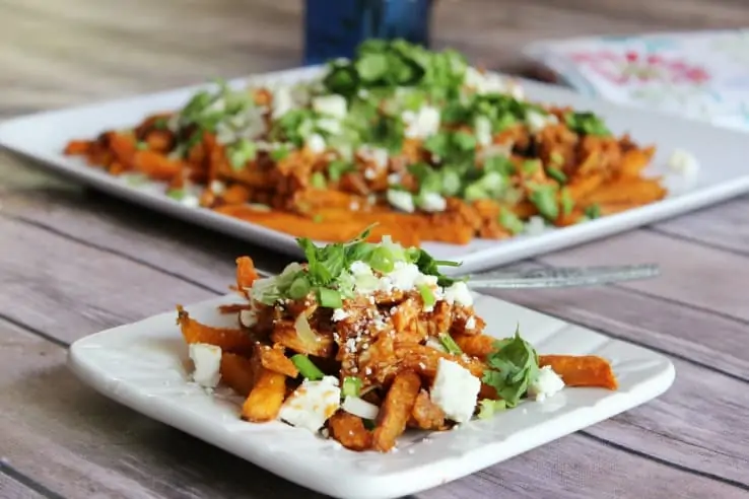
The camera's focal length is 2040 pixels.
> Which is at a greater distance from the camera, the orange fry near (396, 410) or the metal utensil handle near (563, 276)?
the metal utensil handle
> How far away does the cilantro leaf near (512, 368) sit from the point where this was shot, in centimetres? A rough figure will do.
69 centimetres
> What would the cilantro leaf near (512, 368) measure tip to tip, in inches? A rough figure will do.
1 inch
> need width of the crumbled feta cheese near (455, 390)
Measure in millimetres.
17 millimetres
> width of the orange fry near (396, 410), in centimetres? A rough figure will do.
1 centimetre
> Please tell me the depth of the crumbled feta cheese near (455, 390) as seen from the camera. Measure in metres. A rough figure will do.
0.66 metres
